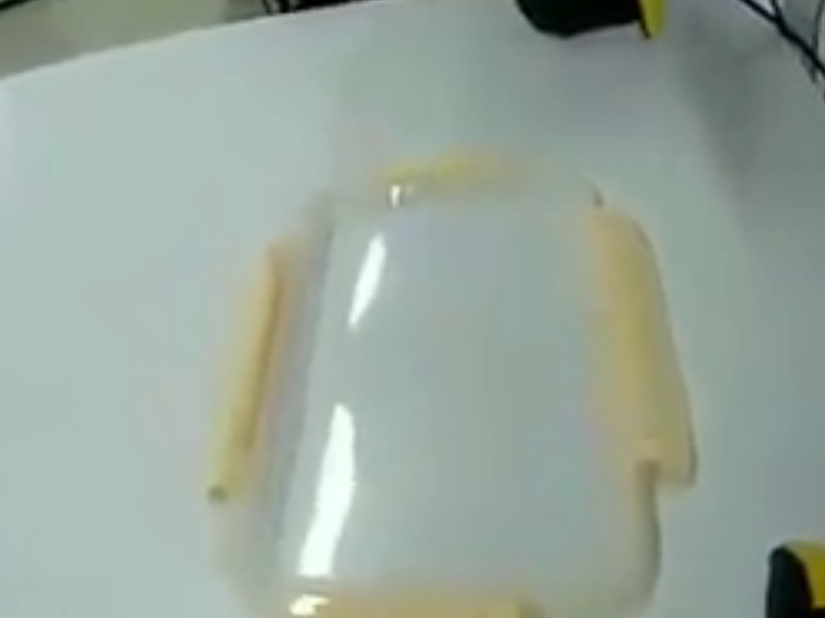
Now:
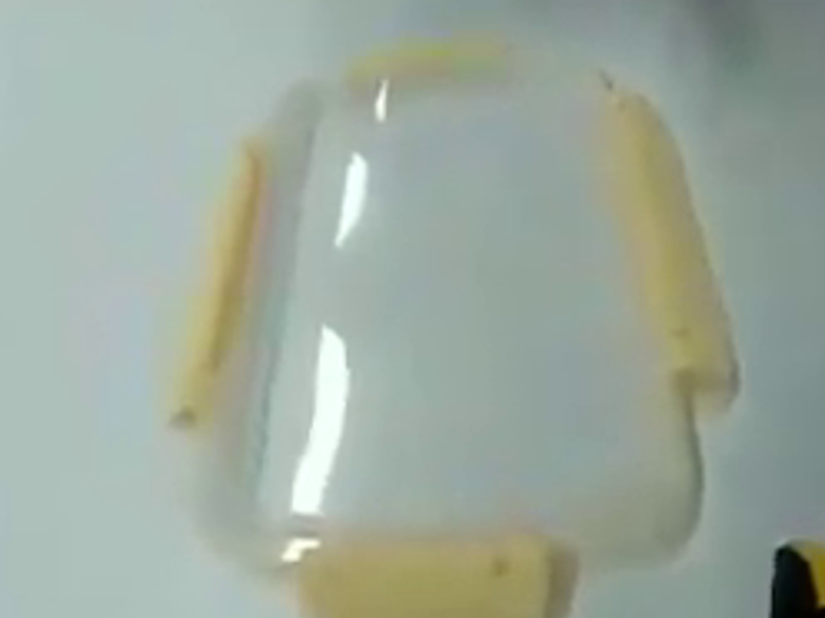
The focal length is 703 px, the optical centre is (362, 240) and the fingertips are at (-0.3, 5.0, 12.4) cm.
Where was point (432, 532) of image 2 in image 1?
[426, 594]
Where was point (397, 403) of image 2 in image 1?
[402, 482]
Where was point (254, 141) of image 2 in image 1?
[278, 247]
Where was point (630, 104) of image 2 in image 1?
[617, 219]
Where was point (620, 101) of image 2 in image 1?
[608, 216]
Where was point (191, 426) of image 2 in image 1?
[222, 501]
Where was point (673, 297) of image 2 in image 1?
[643, 395]
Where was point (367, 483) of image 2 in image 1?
[372, 550]
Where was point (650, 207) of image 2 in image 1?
[628, 314]
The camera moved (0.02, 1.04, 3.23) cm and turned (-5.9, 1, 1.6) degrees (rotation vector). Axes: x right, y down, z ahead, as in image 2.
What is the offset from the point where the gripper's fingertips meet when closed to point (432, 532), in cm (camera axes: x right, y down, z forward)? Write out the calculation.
In image 1: (426, 594)
Lens distortion: too large to triangulate
Depth ≈ 17.0 cm
Right of the camera ≈ 1.8 cm
Down from the camera ≈ 7.6 cm
Offset = (right, down, depth) − fingertips = (1.8, 7.6, 17.0) − (-0.3, 5.0, 12.4) = (2.1, 2.6, 4.6) cm
Between the fingers? no
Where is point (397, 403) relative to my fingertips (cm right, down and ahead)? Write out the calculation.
In image 1: (402, 482)
Lens distortion: small
With the camera's turn undone = (402, 482) rotated by (5.9, -1, -1.6) degrees = (394, 402)
Parallax in x = 394 − 397 = -3 px, too small to triangulate
Depth ≈ 19.9 cm
Right of the camera = (x − centre x) × depth ÷ focal length = (397 − 362) × 19.9 ÷ 703 = 1.0 cm
Down from the camera = (y − centre y) × depth ÷ focal length = (403 − 240) × 19.9 ÷ 703 = 4.6 cm
Offset = (right, down, depth) − fingertips = (1.0, 4.6, 19.9) − (-0.3, 5.0, 12.4) = (1.3, -0.4, 7.5) cm
Between the fingers? no
